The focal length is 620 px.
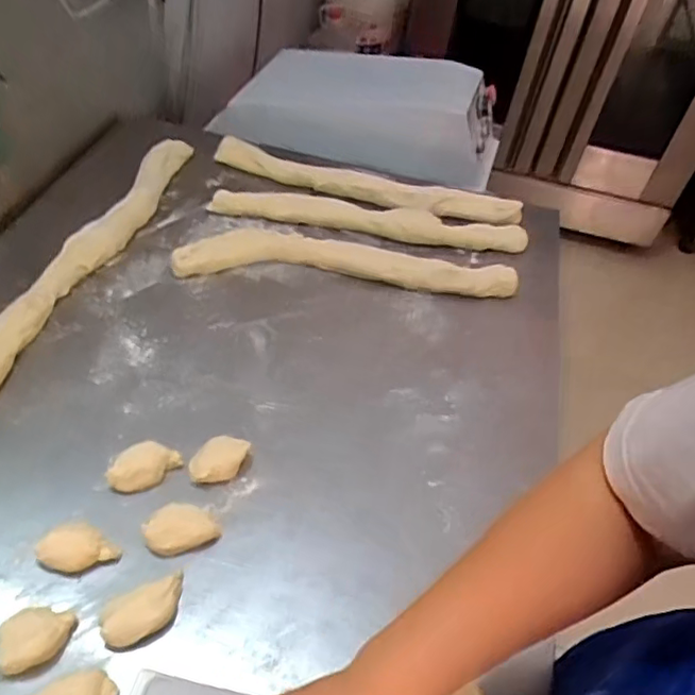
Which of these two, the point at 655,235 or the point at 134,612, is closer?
the point at 134,612

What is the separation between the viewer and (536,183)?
2.14m

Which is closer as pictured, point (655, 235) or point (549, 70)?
point (549, 70)

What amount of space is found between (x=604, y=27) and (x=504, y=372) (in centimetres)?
126.5

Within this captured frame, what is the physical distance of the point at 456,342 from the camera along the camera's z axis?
81.4cm

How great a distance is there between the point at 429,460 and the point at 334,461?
10.6 cm

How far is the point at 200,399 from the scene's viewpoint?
72.2 cm

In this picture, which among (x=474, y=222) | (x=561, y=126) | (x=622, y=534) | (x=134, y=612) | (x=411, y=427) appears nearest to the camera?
(x=622, y=534)

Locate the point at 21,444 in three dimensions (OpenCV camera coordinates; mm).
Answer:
(-351, 105, 669)

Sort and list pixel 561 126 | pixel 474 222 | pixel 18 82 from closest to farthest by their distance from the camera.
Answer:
1. pixel 18 82
2. pixel 474 222
3. pixel 561 126

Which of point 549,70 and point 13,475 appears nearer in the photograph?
point 13,475

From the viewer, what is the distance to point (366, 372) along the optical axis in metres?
0.77

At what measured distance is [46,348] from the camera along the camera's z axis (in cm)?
76.3

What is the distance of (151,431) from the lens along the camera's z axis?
27.09 inches

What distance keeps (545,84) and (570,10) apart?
0.20 metres

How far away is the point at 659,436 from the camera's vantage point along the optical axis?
350 mm

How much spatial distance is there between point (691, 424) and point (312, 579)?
381 mm

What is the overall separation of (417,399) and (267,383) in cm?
18.2

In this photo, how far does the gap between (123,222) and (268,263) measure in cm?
22.8

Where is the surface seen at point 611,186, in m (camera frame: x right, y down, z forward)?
(0.928, -0.566, 2.181)

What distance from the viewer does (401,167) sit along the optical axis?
1.31 meters

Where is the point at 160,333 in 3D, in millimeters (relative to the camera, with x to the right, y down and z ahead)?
(-235, -18, 782)

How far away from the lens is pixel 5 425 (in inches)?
26.70
